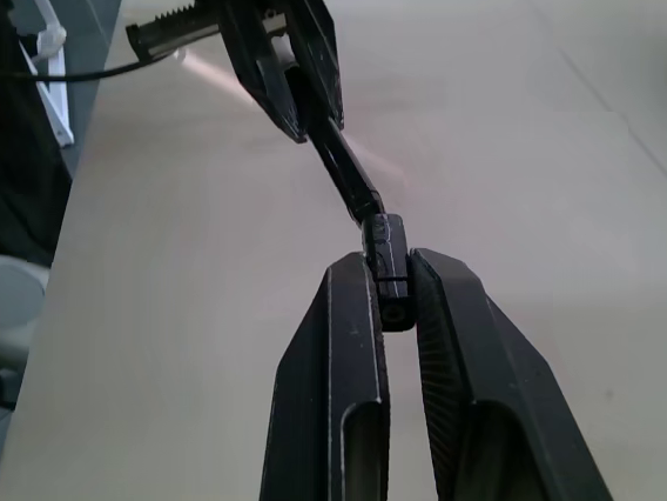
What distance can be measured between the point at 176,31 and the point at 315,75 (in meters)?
0.064

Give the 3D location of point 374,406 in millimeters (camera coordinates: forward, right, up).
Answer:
(61, 5, -20)

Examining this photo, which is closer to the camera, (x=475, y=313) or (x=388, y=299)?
(x=475, y=313)

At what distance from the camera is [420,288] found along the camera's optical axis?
0.089 meters

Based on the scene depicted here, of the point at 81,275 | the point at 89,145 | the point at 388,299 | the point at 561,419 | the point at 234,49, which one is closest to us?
the point at 561,419

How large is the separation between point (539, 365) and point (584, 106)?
0.344 m

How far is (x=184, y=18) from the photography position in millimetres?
176

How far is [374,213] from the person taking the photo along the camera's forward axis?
0.412ft

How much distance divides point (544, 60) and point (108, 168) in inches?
13.66

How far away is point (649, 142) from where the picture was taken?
0.324m

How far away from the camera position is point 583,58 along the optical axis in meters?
0.386

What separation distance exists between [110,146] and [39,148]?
0.842 meters

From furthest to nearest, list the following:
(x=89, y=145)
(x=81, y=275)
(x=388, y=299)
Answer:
(x=89, y=145) > (x=81, y=275) > (x=388, y=299)

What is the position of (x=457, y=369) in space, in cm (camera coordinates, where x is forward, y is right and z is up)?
(6.4, 1.7, -1.6)

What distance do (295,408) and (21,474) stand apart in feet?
0.634

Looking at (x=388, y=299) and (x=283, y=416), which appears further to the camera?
(x=388, y=299)

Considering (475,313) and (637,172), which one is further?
(637,172)

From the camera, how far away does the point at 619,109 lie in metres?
0.345

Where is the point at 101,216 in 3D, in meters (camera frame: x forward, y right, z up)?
(0.268, -0.137, 0.020)

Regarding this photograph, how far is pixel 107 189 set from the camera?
0.281 metres

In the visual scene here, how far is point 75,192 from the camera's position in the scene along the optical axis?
0.280 metres

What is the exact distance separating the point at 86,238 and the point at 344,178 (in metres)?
0.193

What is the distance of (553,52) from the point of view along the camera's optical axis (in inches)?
15.33
